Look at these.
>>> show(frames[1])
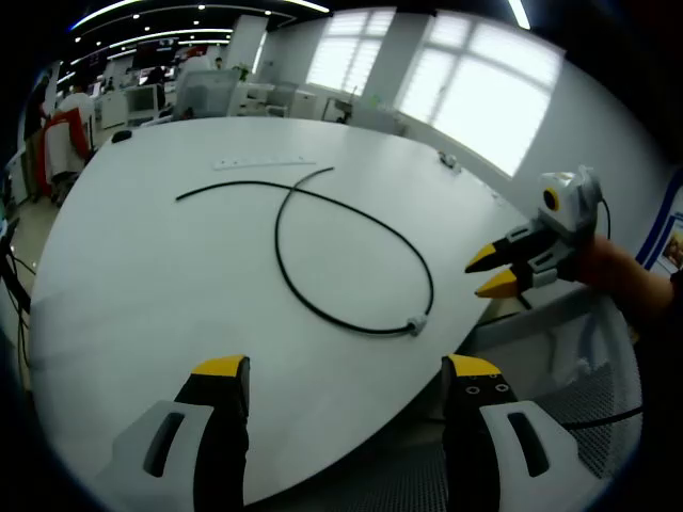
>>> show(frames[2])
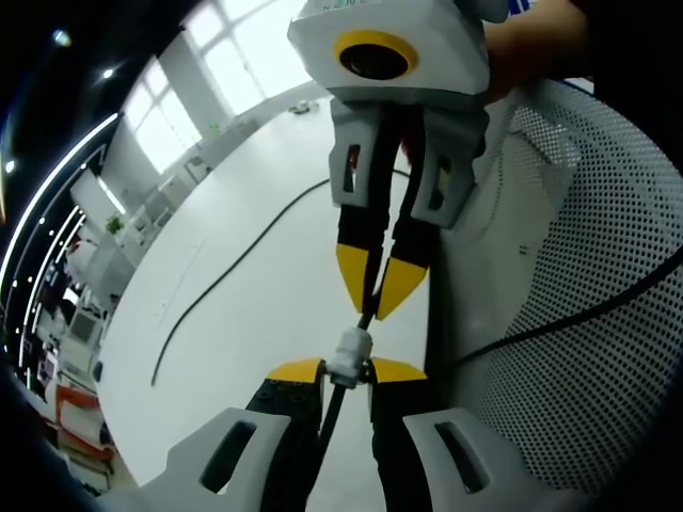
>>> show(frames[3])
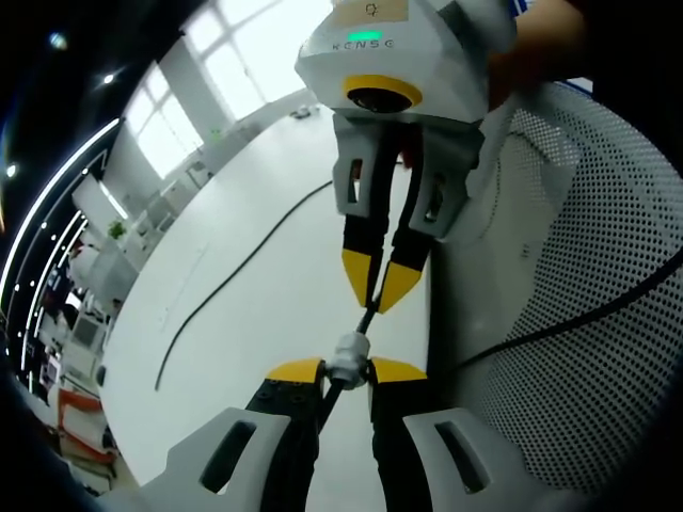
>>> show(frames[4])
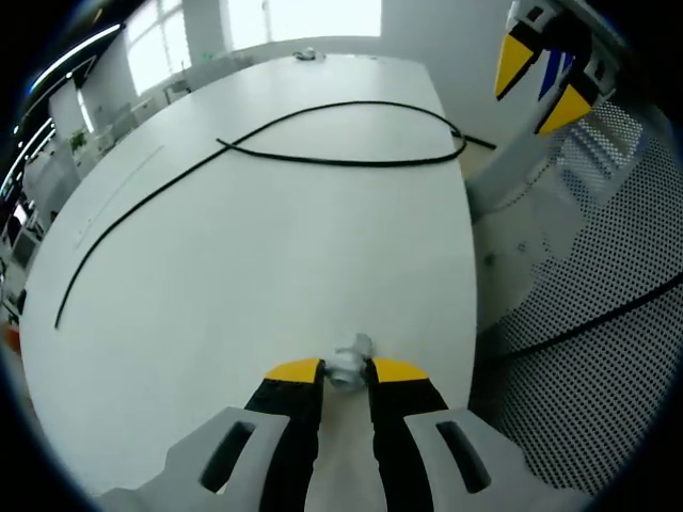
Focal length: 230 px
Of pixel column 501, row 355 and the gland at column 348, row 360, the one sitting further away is pixel column 501, row 355.
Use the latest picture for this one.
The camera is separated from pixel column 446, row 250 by 17.2 centimeters.
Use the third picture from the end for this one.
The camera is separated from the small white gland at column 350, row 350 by 10.6 centimeters.
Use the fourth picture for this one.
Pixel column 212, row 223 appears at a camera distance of 18.8 centimeters.
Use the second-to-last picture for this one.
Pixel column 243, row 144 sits 145.4 centimeters from the camera.
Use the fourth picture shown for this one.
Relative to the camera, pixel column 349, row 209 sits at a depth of 19.5 centimeters.
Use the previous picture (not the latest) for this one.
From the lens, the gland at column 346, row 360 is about 10.9 centimeters away.
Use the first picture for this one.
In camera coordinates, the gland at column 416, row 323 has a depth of 31.1 centimeters.
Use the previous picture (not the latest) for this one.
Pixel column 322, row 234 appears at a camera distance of 39.2 centimeters.
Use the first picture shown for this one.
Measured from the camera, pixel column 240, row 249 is 41.6 centimeters away.
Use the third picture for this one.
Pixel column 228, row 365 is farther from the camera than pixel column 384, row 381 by 20.1 centimeters.
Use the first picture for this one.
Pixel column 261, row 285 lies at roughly 35.4 centimeters from the camera.
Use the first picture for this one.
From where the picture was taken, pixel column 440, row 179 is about 108.3 centimeters away.
